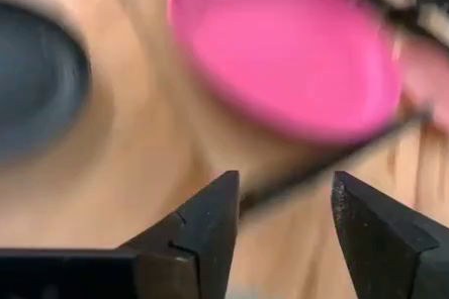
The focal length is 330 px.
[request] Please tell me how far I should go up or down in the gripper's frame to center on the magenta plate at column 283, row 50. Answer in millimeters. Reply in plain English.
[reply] You'd move 23 millimetres up.
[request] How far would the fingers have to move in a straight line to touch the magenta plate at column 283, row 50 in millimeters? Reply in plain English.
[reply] Looks like 198 millimetres.
